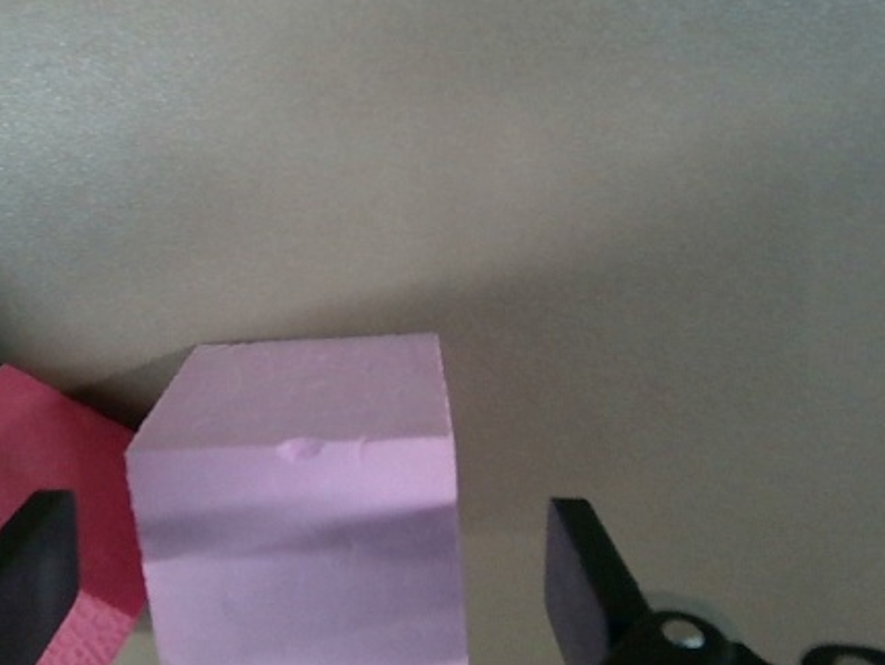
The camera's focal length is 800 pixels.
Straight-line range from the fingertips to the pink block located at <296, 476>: 2.1 centimetres.
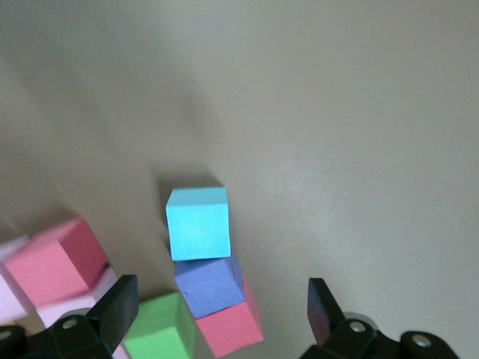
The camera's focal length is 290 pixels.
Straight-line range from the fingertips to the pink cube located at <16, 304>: 26.0 centimetres.
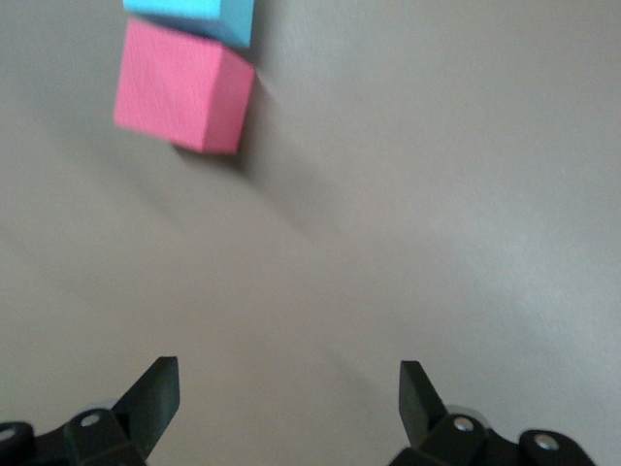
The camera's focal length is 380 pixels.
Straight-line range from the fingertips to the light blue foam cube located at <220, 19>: 19.7 centimetres.
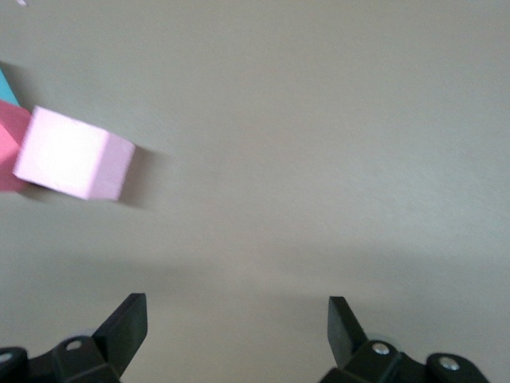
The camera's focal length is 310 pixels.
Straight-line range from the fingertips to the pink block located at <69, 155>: 19.4 centimetres.
